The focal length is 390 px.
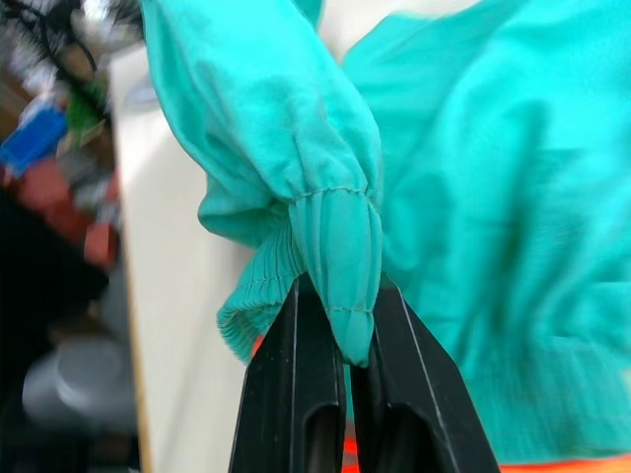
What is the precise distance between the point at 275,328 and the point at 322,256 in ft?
0.049

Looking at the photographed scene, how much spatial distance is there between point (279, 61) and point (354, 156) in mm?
46

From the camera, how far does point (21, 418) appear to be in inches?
14.65

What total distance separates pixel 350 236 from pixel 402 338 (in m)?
0.020

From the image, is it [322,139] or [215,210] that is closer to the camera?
[322,139]

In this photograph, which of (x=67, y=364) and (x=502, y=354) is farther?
(x=67, y=364)

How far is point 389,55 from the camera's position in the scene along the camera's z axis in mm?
237

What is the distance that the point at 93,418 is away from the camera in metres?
0.367

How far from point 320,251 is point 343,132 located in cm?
3.9

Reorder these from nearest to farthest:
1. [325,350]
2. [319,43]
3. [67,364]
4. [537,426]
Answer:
[325,350] < [537,426] < [319,43] < [67,364]

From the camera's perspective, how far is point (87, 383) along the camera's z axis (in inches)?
14.98

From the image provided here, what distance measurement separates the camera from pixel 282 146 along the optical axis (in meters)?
0.089

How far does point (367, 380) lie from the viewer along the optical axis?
62mm

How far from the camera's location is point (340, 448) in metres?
0.062

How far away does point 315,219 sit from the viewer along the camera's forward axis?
7.3cm

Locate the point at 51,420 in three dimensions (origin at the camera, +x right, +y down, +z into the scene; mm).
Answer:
(-256, 182, 368)

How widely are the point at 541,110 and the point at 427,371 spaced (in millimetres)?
144

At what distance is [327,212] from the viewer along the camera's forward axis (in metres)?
0.072

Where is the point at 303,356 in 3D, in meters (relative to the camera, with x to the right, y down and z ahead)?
(-0.002, 0.019, 0.061)

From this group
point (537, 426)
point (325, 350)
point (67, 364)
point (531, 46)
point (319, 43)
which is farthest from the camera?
point (67, 364)

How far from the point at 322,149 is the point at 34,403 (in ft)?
1.463

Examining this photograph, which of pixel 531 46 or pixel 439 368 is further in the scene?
pixel 531 46

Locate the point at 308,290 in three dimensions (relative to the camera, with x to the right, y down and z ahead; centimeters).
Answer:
(-0.1, 1.1, 7.2)
